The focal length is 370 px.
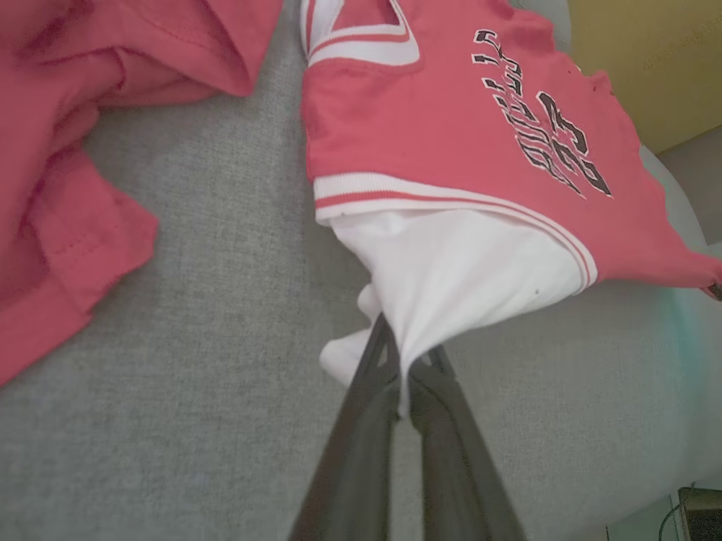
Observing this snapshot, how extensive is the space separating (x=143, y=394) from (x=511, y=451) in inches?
7.37

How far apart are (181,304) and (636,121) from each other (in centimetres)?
81.5

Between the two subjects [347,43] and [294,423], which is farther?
[347,43]

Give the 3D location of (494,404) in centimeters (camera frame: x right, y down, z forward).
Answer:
(7.5, 7.6, 19.8)

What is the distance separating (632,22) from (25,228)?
0.800 metres

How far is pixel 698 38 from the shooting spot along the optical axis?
490mm

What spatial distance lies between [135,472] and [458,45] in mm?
284

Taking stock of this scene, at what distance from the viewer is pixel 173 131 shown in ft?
0.482

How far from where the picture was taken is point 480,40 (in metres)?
0.270

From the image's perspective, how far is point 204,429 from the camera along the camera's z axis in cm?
13.1

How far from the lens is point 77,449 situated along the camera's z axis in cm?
11.4

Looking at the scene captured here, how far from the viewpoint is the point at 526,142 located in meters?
0.229

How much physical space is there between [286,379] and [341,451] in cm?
9.0

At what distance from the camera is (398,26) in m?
0.202

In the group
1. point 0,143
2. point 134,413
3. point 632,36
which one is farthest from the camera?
point 632,36

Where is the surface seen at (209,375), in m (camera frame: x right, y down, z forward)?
(-0.053, 0.037, 0.134)

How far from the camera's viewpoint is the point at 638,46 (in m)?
0.549

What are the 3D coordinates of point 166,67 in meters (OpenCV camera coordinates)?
(-0.064, -0.068, 0.130)

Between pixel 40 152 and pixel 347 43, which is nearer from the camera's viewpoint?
pixel 40 152

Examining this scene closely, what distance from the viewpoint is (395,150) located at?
160 mm

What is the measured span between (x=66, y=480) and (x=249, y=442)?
0.053 meters

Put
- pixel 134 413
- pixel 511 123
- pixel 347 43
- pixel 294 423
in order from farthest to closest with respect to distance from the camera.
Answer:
pixel 511 123, pixel 347 43, pixel 294 423, pixel 134 413

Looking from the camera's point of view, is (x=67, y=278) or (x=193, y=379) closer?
(x=67, y=278)
